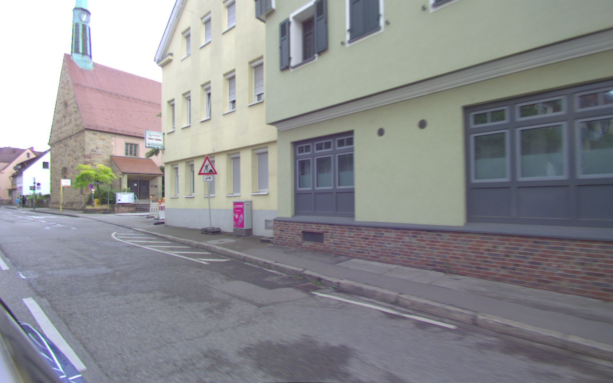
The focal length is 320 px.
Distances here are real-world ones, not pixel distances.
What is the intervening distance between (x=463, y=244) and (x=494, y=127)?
6.59 ft

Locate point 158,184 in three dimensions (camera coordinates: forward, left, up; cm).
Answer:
(3945, 1780, 73)

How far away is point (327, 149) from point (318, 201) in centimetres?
133

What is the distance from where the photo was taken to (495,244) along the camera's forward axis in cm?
516

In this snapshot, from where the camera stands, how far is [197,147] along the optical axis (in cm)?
1345

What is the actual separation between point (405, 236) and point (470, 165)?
173cm

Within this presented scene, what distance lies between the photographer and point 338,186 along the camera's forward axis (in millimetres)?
7752

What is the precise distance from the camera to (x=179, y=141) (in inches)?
574

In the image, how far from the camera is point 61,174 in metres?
39.5

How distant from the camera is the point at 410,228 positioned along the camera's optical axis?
6.18 meters

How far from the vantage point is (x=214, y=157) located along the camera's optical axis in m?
12.6

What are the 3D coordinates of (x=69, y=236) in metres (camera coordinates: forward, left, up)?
(12.67, 9.23, -1.80)

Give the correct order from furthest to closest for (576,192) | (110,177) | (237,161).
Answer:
(110,177) → (237,161) → (576,192)

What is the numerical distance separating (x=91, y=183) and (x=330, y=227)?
37.4 m

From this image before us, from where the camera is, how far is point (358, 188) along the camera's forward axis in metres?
7.21

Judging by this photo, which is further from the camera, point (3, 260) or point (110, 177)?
point (110, 177)

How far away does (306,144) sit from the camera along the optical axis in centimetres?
865

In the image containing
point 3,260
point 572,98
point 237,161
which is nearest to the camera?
point 572,98

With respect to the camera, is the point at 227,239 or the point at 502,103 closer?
the point at 502,103

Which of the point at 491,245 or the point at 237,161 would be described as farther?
the point at 237,161

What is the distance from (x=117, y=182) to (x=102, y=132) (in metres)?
5.94

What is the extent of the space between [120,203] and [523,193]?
112 feet

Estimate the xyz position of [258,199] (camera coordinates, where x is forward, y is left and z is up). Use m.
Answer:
(10.93, 1.48, -0.32)
